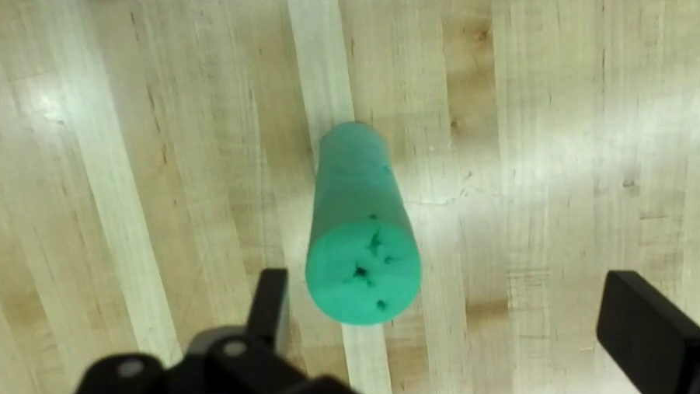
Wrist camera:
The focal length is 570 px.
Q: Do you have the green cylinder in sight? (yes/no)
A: yes
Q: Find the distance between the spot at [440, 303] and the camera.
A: about 35.8 cm
